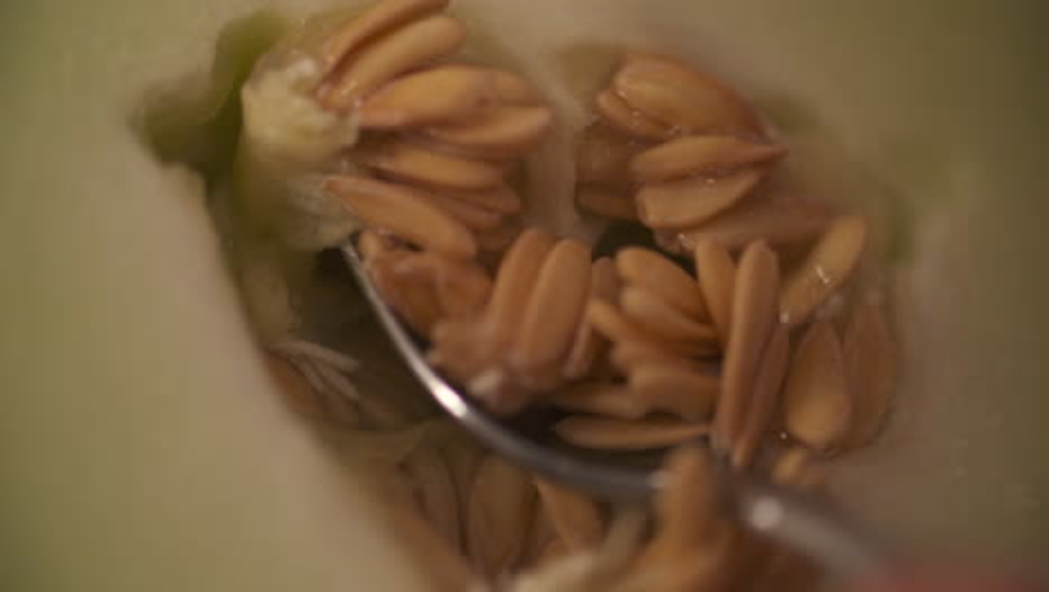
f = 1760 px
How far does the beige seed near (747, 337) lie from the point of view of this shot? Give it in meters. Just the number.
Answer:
0.105
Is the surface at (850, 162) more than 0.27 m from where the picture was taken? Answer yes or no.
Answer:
no
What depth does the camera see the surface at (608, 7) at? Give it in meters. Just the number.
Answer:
0.114
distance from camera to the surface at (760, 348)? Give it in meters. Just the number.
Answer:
0.107
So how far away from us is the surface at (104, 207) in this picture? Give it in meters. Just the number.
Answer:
0.106
